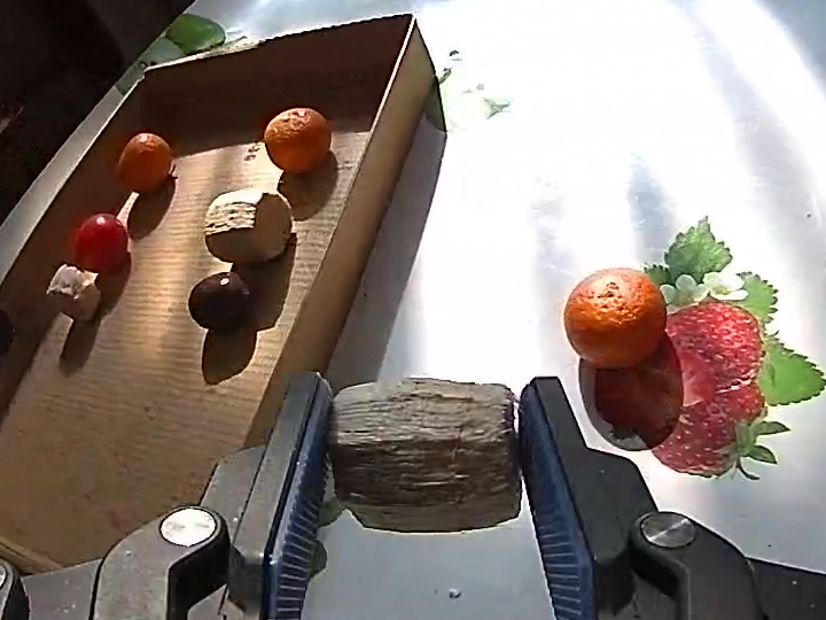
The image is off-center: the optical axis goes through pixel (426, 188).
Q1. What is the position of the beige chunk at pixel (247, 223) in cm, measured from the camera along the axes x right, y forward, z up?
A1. [-7.3, 29.3, -0.5]

